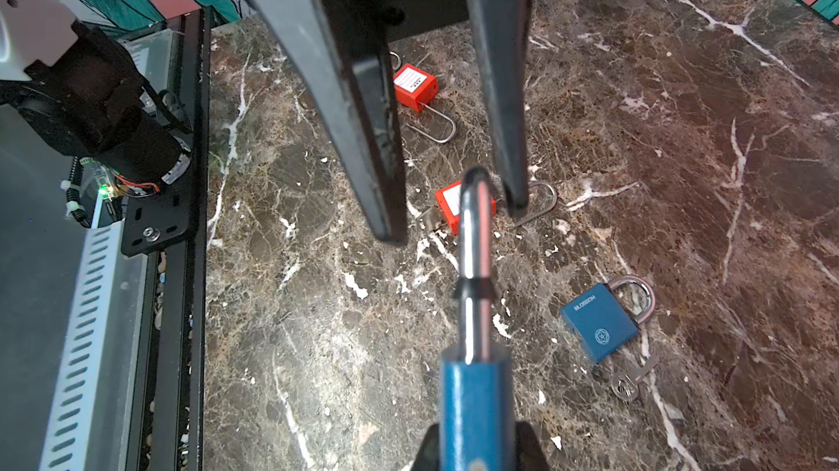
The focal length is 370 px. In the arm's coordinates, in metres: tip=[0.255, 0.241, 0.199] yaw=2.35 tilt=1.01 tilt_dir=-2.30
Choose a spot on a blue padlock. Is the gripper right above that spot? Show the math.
Blue padlock: pixel (474, 399)
Going straight down, the gripper lands at: (470, 442)
Error right in the image ≈ 0.004 m
Error up in the image ≈ 0.003 m
Image right, in the arm's axes = (cos(yaw), sin(yaw)) = (cos(2.35), sin(2.35)) = (-0.703, 0.711)
Image up, in the arm's axes = (-sin(yaw), cos(yaw)) = (-0.711, -0.703)
Move = error right × image right + error up × image up = 0.004 × (-0.703, 0.711) + 0.003 × (-0.711, -0.703) = (-0.005, 0.001) m
Goal = tip + move = (0.255, 0.241) + (-0.005, 0.001) = (0.250, 0.242) m
Length of the move = √((-0.005)² + 0.001²) = 0.005 m
Lined up (within 0.02 m)? 0.005 < 0.02, so yes
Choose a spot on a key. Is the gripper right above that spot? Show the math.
Key: pixel (628, 381)
Going straight down, the gripper lands at: (470, 442)
Error right in the image ≈ 0.099 m
Error up in the image ≈ 0.044 m
Image right, in the arm's axes = (cos(yaw), sin(yaw)) = (cos(2.35), sin(2.35)) = (-0.703, 0.711)
Image up, in the arm's axes = (-sin(yaw), cos(yaw)) = (-0.711, -0.703)
Move = error right × image right + error up × image up = 0.099 × (-0.703, 0.711) + 0.044 × (-0.711, -0.703) = (-0.101, 0.039) m
Goal = tip + move = (0.255, 0.241) + (-0.101, 0.039) = (0.154, 0.280) m
Length of the move = √((-0.101)² + 0.039²) = 0.108 m
Lined up (within 0.02 m)? 0.108 ≥ 0.02, so no
